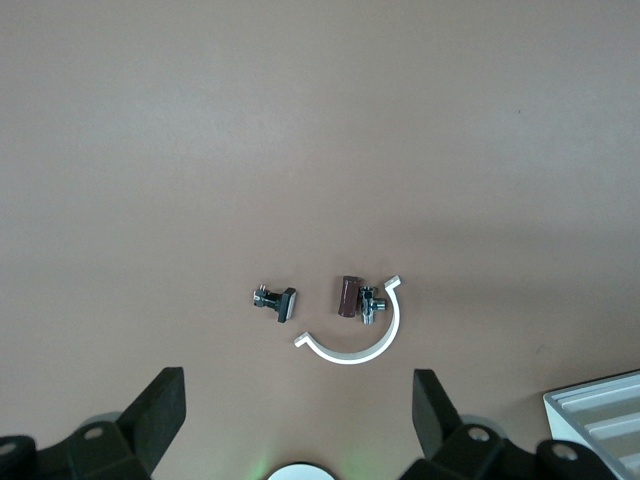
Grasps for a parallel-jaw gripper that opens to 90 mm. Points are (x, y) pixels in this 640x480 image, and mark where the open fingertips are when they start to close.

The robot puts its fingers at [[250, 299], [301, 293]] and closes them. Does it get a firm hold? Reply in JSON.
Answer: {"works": true}

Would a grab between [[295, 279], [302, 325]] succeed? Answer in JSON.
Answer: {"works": false, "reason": "slips"}

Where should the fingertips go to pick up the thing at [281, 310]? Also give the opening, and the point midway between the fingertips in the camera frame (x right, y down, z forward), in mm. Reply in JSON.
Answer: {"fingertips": [[279, 327], [283, 278]], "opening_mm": 84, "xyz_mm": [-68, 96, 632]}

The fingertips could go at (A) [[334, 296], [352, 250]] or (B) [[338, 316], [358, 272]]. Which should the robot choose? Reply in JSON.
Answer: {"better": "B", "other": "slips"}

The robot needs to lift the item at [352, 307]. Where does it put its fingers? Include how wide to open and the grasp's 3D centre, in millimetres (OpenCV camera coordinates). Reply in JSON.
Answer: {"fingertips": [[347, 323], [372, 277]], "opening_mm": 88, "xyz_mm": [59, 91, 627]}

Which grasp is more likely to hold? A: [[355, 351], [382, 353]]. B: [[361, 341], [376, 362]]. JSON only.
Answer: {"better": "B", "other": "slips"}

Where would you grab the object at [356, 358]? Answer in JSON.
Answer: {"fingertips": [[352, 343], [391, 356]]}

